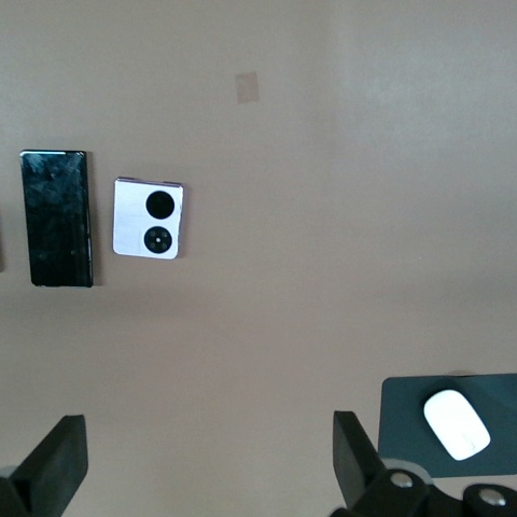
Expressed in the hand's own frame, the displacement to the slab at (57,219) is 19.5 cm to the left, 8.5 cm up and 31.5 cm forward.
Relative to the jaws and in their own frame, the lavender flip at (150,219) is 9.0 cm to the left, 8.5 cm up and 31.8 cm forward.
